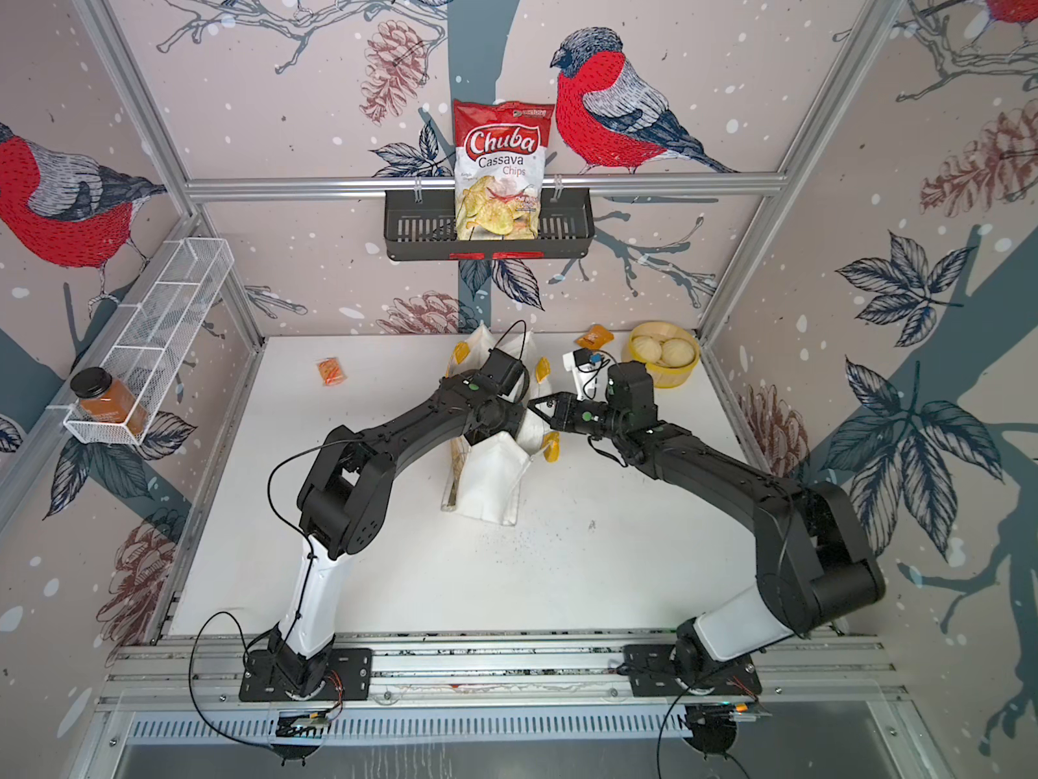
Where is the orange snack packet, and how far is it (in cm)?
(331, 372), 113.7 cm
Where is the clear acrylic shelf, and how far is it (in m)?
(183, 277), 0.910 m
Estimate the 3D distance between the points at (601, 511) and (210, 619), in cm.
71.8
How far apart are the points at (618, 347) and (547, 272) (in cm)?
26.5
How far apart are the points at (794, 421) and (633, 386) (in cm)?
52.2
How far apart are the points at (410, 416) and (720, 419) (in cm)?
80.5
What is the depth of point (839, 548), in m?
0.481
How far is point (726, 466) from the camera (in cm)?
56.4
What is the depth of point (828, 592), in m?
0.448
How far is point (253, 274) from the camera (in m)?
1.127
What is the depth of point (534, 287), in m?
1.195
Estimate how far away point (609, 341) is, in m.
1.208
